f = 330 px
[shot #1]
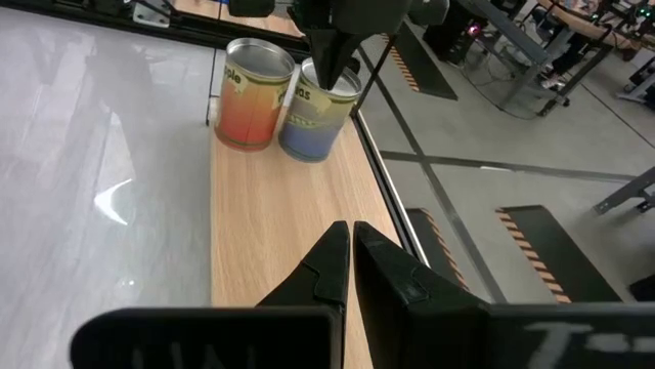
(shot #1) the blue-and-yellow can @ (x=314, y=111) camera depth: 34.5 cm
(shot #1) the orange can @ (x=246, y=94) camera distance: 31.7 cm
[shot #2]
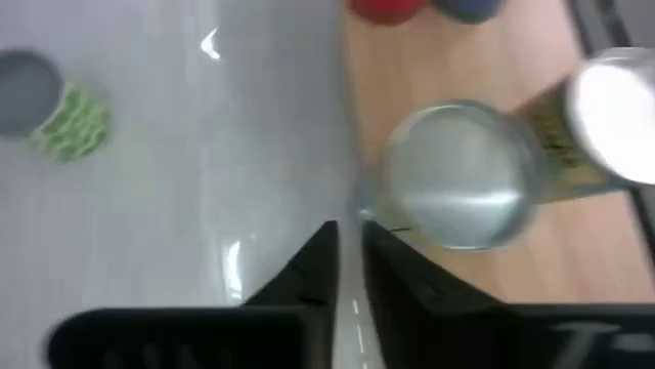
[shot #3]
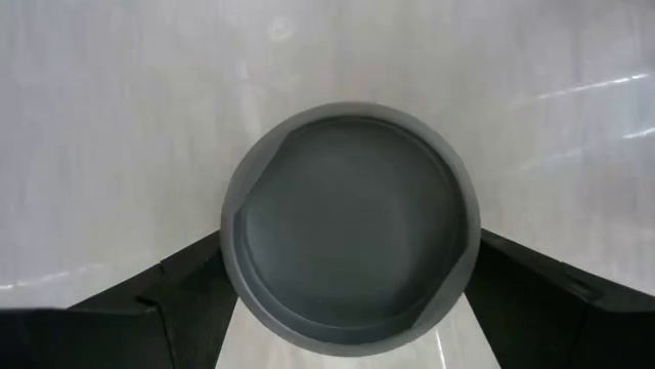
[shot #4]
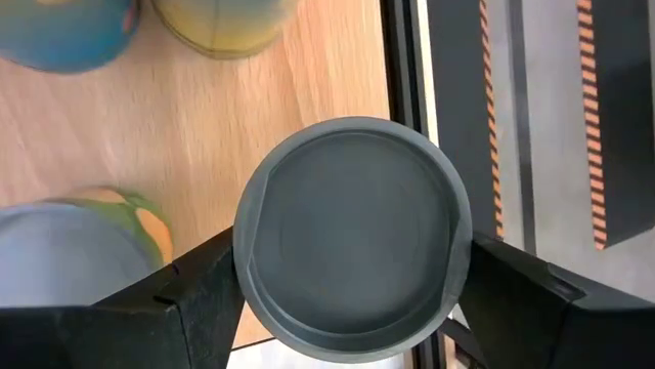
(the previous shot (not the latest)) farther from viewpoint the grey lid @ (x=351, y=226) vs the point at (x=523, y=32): the point at (x=523, y=32)
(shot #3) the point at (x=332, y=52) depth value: 13.5 cm
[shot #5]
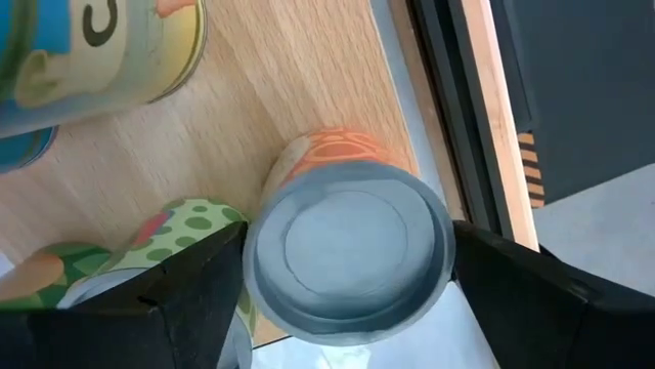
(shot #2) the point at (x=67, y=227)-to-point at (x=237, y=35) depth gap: 4.3 cm
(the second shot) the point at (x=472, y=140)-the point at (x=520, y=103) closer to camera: the point at (x=472, y=140)
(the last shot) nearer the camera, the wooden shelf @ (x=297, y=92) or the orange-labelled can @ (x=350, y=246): the orange-labelled can
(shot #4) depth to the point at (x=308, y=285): 9.7 cm
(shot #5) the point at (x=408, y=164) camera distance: 16.1 cm
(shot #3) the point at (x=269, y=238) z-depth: 9.5 cm
